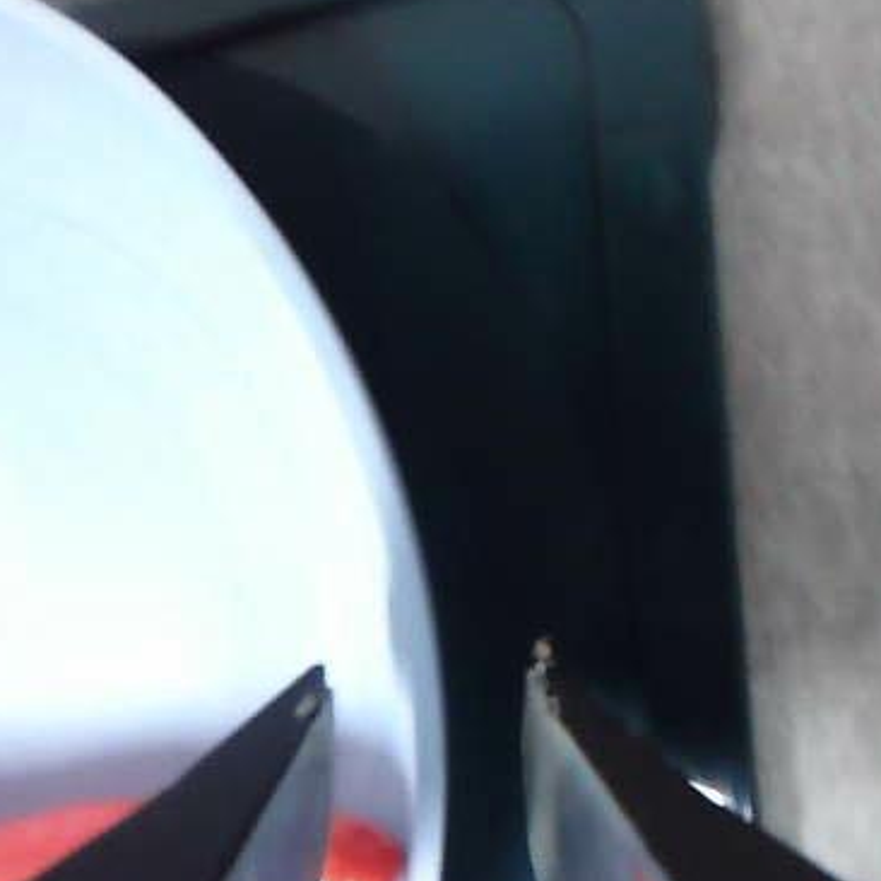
[request] I want to point straight at the red-orange carrot near (6, 860). In my camera view, up or down?
[reply] Down
[request] Along the approach direction, how far is the dark tray near (581, 270) past the fingertips? A rough figure will do.
[reply] 1 inch
[request] Along the gripper's own up/down axis, how far is the dark tray near (581, 270) from the gripper's pointing line? A rough figure will do.
[reply] Up by 2 inches
[request] State the up/down offset of the blue plate near (6, 391) from the gripper's pointing line in the gripper's frame. A rough figure will do.
[reply] Up by 1 inch
